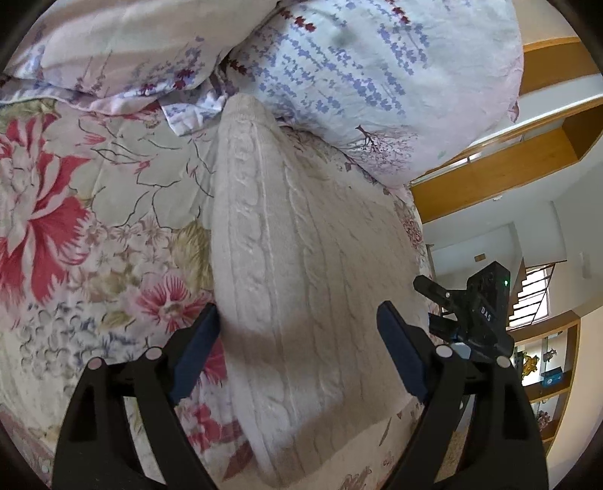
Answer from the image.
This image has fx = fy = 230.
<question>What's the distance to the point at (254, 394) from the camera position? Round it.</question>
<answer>9 centimeters</answer>
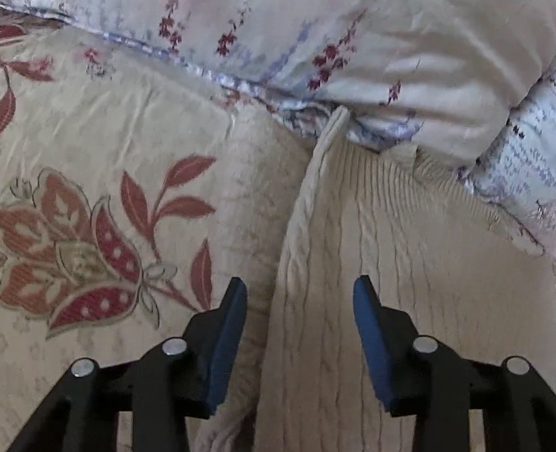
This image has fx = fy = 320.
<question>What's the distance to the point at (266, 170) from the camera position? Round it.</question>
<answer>17 centimeters</answer>
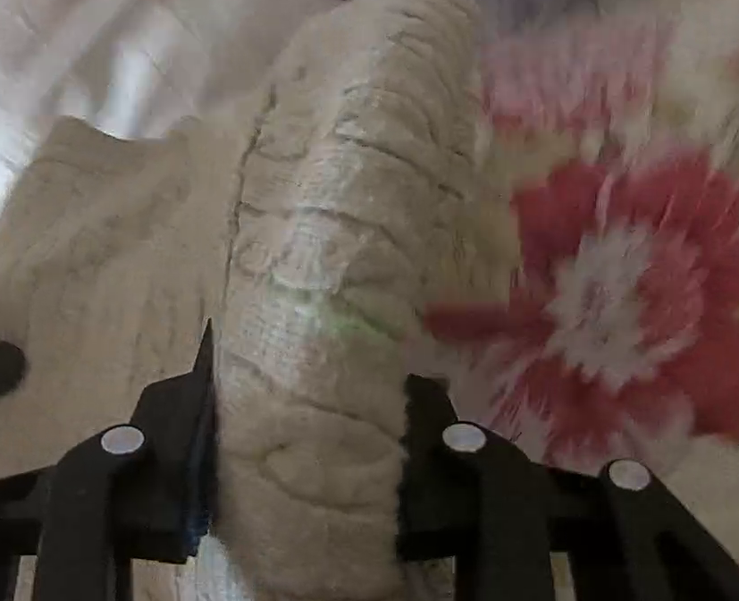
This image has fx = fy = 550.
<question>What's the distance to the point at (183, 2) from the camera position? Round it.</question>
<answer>24 centimeters</answer>
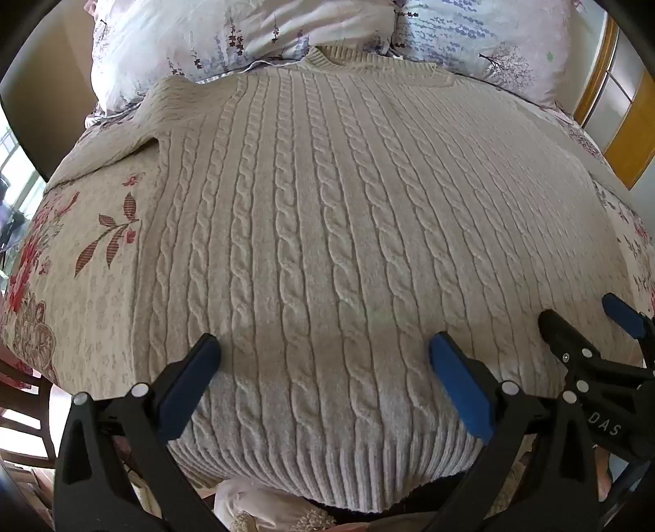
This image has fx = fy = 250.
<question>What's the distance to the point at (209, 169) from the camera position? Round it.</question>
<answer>16 centimeters</answer>
